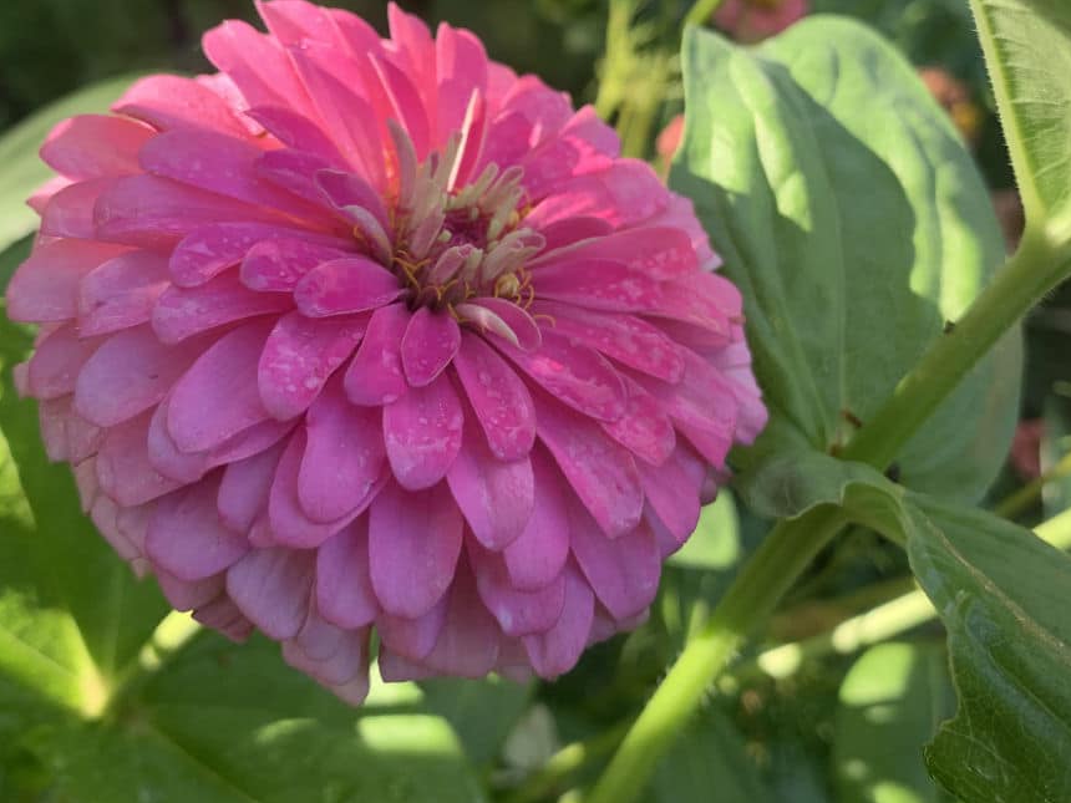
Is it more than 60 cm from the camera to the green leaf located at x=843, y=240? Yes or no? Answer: no
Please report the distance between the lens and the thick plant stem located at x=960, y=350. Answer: approximately 21.7 cm
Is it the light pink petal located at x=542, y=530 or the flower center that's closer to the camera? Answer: the light pink petal
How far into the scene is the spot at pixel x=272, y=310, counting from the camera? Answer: approximately 19.8 cm
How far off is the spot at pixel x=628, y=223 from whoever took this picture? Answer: approximately 22.0 cm
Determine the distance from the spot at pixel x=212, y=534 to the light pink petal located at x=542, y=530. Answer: approximately 3.5 cm
